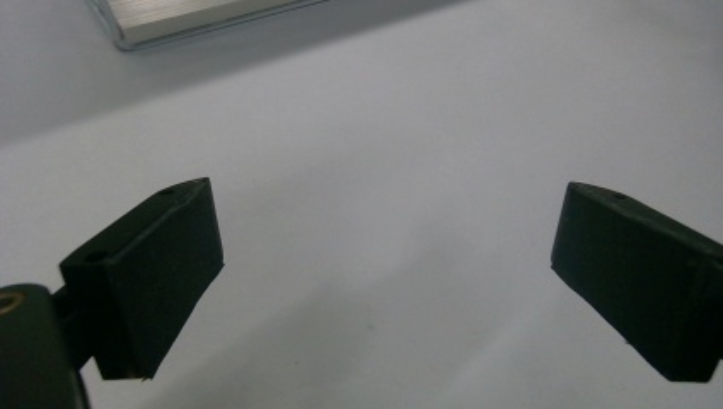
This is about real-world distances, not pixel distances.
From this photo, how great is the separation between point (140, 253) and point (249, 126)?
0.427 ft

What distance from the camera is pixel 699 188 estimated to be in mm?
198

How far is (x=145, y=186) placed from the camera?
0.521 ft

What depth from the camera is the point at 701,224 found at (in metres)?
0.184

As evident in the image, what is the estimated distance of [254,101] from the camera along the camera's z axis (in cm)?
19.7

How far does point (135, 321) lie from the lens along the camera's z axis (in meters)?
0.065

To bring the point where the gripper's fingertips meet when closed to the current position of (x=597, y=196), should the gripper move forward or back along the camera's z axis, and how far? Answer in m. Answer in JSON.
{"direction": "back", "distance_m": 0.029}

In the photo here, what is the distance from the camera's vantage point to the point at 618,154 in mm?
207

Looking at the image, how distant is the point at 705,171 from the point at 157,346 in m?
0.274

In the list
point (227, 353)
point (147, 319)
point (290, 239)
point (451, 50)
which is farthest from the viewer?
point (451, 50)

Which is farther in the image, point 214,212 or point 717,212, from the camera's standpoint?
point 717,212

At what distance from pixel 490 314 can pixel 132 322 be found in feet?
0.401

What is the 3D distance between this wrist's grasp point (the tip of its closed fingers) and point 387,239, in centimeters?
4.8

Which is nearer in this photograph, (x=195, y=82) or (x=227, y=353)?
(x=227, y=353)

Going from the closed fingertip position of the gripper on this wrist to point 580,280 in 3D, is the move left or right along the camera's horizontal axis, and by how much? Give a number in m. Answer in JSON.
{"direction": "right", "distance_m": 0.042}

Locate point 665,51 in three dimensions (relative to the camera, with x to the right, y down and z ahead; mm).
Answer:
(231, -116, 279)

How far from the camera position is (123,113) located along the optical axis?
18.1 cm

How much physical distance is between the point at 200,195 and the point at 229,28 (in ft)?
0.618

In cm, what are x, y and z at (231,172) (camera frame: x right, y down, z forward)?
(-5.9, -1.5, 16.8)

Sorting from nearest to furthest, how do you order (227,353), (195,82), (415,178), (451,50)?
(227,353)
(415,178)
(195,82)
(451,50)

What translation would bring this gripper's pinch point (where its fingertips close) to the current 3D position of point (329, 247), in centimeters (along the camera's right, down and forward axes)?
(-2.3, 1.6, 4.1)

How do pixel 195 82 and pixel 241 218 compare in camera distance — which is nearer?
pixel 241 218

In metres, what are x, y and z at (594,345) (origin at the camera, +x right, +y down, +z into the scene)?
(0.089, 0.054, 0.141)

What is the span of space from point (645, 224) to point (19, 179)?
0.214m

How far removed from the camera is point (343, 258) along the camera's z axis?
150 millimetres

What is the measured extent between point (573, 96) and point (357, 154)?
0.153m

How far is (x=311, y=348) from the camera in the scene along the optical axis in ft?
0.421
